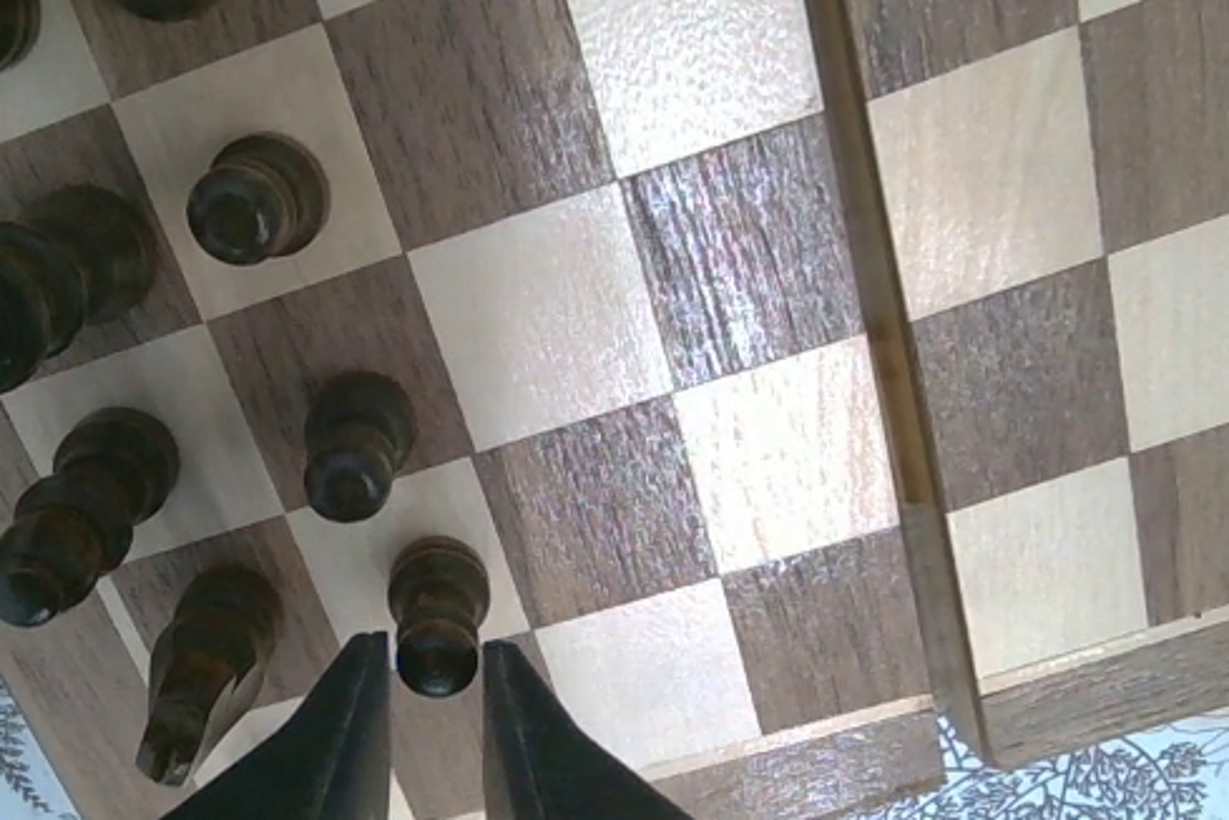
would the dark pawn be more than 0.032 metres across no
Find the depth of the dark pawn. 0.151 metres
